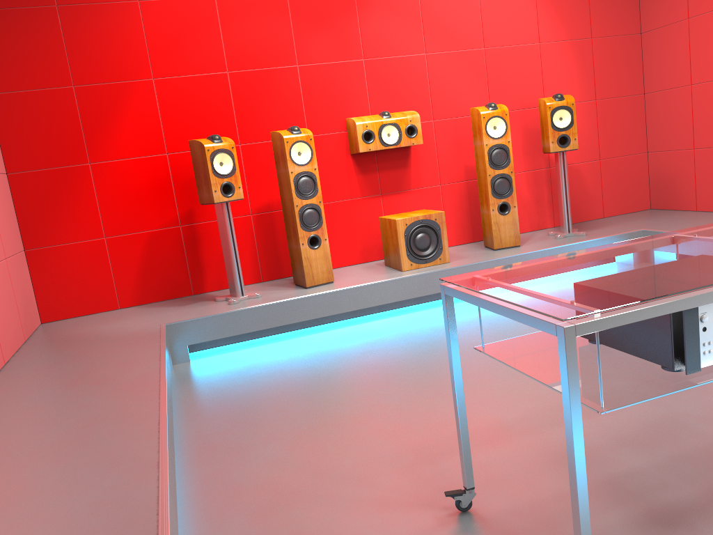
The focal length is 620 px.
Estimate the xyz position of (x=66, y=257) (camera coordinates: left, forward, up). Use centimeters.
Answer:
(194, 412, 7)

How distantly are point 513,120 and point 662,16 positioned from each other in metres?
1.47

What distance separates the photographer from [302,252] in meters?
4.02

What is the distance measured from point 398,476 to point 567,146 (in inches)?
128

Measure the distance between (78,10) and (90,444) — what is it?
3.10 m

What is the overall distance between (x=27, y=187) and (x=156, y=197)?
0.79m

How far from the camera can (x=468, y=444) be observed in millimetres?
1744

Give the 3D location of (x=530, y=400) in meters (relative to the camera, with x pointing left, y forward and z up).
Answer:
(-0.70, 2.48, -0.53)

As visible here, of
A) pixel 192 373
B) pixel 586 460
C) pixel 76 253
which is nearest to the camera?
pixel 586 460

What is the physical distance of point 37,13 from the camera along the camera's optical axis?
153 inches

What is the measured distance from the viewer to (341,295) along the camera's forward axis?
153 inches

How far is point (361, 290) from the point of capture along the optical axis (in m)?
3.93

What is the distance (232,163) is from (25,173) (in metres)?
1.37

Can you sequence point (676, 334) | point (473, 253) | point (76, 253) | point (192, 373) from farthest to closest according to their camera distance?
point (473, 253)
point (76, 253)
point (192, 373)
point (676, 334)

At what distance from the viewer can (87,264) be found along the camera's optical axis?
164 inches

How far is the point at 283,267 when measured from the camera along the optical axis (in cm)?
457

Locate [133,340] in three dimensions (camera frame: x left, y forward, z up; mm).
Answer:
(1202, 3325, -392)

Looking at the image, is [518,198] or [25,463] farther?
[518,198]

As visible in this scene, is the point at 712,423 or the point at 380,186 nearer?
the point at 712,423

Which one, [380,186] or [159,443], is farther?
[380,186]

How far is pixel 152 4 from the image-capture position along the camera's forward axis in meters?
4.08

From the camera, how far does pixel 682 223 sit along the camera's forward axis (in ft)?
14.9

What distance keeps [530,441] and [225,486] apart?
1063mm
